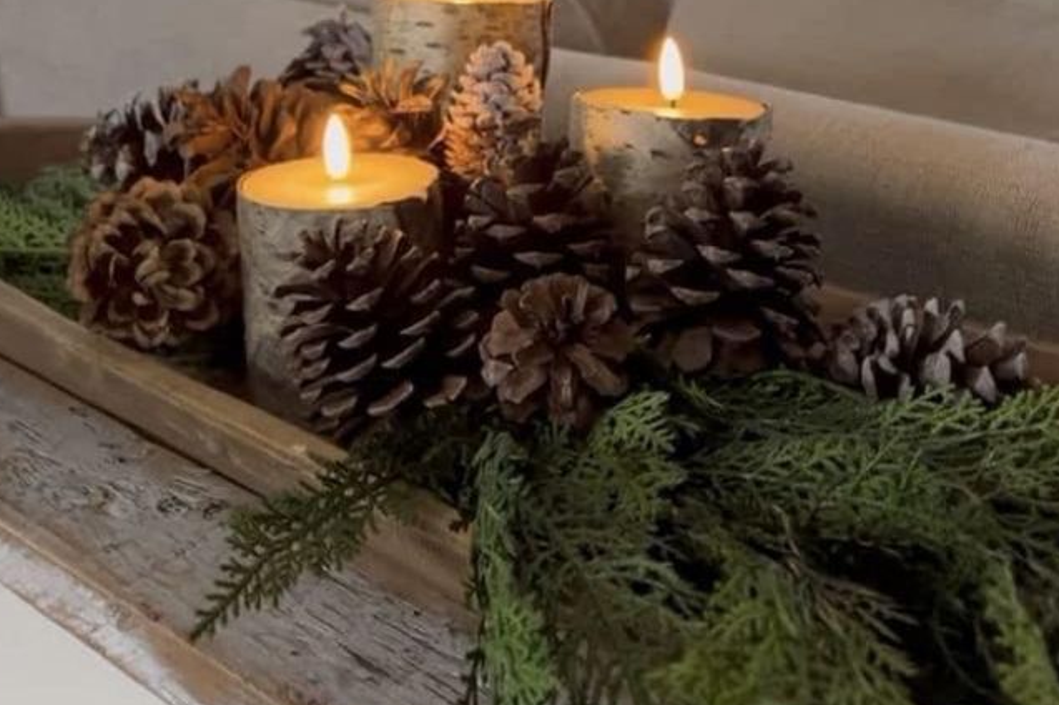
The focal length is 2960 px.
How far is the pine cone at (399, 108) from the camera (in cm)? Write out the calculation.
Edges: (339, 92), (446, 92)
Real span ~ 4.4 cm
Apparent span = 446 - 339 = 107 px
Depth = focal length * real span / apparent span = 2960 * 4.4 / 107 = 121.7 cm
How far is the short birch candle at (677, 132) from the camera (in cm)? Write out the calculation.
Edges: (620, 219), (768, 105)
Real span ~ 7.0 cm
Apparent span = sqrt((768 - 620)**2 + (219 - 105)**2) = 187 px
Depth = focal length * real span / apparent span = 2960 * 7.0 / 187 = 110.8 cm
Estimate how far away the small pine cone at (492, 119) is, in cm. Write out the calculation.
Edges: (494, 42), (494, 174)
Real span ~ 5.3 cm
Apparent span = 174 - 42 = 132 px
Depth = focal length * real span / apparent span = 2960 * 5.3 / 132 = 118.8 cm
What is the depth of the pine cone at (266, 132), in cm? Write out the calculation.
Edges: (181, 101), (336, 101)
Real span ~ 6.4 cm
Apparent span = 336 - 181 = 155 px
Depth = focal length * real span / apparent span = 2960 * 6.4 / 155 = 122.2 cm
